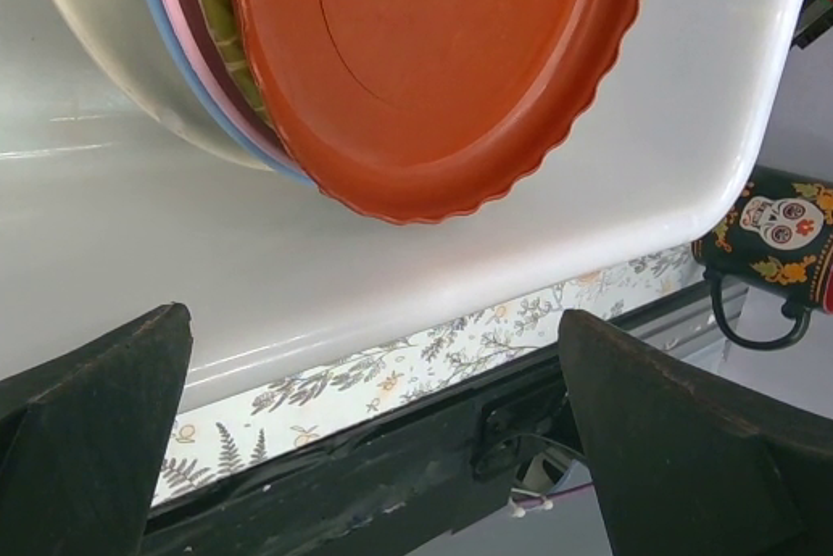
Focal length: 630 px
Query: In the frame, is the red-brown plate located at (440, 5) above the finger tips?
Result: Yes
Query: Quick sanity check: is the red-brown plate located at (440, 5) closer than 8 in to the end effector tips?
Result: Yes
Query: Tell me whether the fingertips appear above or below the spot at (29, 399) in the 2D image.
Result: Above
